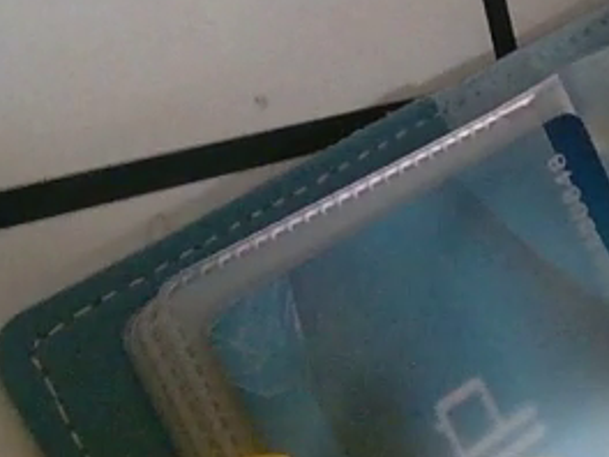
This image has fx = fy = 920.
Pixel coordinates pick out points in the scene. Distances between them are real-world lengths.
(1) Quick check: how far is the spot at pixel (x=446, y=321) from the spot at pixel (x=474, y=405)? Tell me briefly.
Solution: roughly 0.010 metres
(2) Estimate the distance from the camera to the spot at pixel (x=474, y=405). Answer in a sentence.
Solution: Its depth is about 0.107 metres.
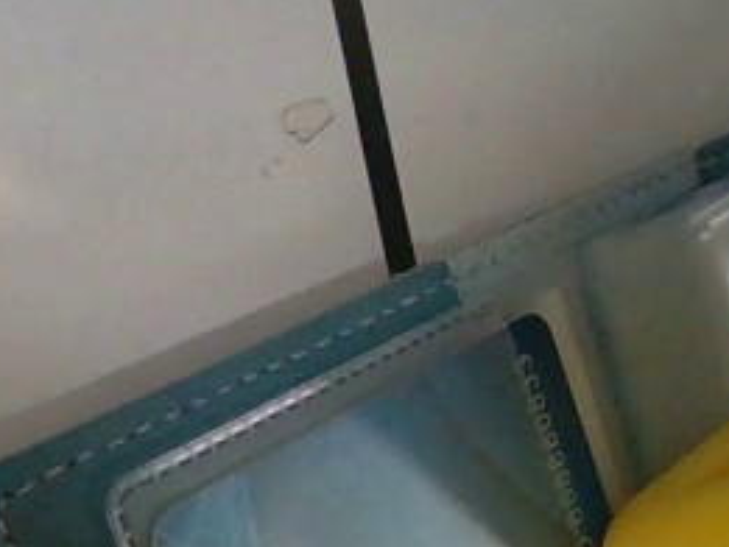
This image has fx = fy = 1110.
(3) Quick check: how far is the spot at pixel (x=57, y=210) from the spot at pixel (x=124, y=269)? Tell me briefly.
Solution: roughly 0.008 metres
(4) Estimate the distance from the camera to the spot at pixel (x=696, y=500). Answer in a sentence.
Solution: Its depth is about 0.120 metres.
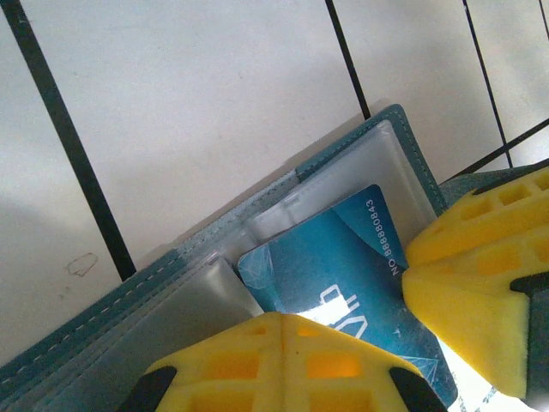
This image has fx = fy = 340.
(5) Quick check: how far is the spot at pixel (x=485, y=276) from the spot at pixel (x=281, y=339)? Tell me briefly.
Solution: roughly 0.055 metres
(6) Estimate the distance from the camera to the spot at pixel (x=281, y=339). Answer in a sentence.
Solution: Its depth is about 0.075 metres.
